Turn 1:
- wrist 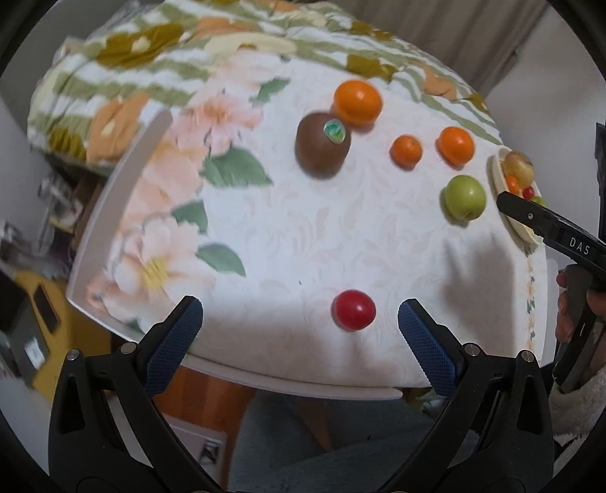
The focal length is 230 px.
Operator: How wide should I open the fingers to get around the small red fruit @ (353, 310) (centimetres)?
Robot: 3 cm
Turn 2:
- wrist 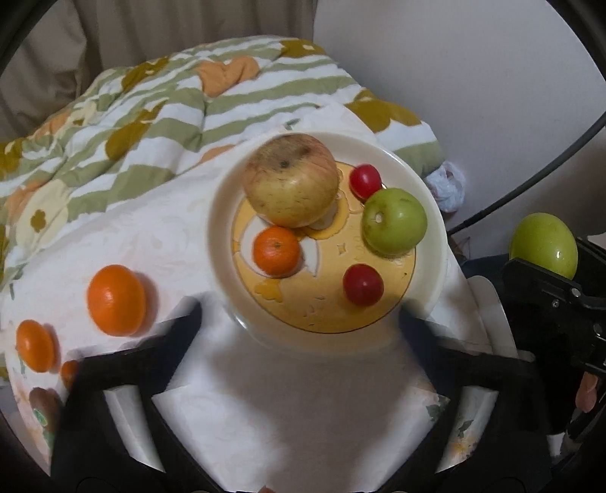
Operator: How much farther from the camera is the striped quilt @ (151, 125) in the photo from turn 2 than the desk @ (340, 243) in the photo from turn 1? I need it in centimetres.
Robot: 21 cm
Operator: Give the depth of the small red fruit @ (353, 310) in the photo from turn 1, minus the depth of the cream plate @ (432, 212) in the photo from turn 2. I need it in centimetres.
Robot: -3 cm
